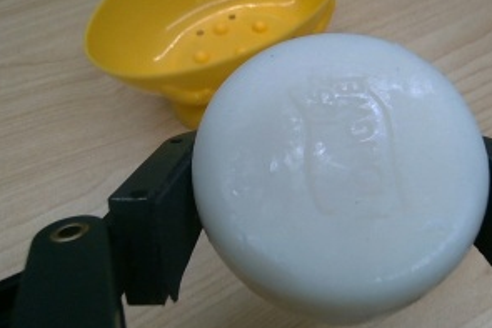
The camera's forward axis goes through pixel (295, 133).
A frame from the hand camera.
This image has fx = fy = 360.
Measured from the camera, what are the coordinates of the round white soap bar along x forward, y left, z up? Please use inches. 2.8, -0.3, -0.3
